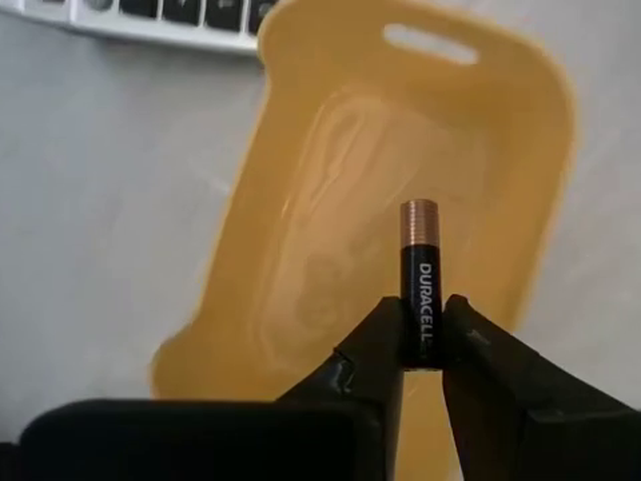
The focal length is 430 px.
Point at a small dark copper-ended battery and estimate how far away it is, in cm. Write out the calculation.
Location: (421, 225)
Endpoints: (418, 199), (423, 367)
Size in pixels = √((423 - 418)² + (367 - 199)²) = 168 px
Physical size ≈ 4.1 cm
Depth = focal length · physical size / size in pixels = 430 · 4.1 / 168 = 10.5 cm
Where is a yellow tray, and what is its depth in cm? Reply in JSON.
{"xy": [397, 124], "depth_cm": 18.6}
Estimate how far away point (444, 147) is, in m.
0.185
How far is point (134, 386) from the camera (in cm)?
20.0
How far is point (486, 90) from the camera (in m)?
0.151
